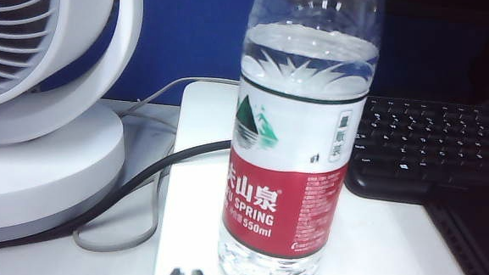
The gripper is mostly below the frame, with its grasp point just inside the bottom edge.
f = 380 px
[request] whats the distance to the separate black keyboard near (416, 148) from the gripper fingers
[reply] Approximately 31.8 centimeters
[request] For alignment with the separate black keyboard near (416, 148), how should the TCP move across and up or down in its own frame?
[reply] Right: 18.2 centimeters, down: 11.5 centimeters
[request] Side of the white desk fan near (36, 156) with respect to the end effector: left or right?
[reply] Left
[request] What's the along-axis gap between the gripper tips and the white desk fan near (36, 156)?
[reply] Approximately 19.8 centimeters
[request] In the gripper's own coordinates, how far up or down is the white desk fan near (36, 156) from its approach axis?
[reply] Down: 10.2 centimeters
